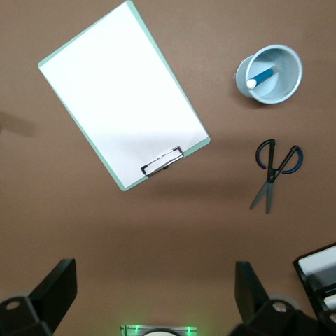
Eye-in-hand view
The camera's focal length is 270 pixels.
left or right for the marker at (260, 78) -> right
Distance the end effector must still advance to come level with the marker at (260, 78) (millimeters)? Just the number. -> 305
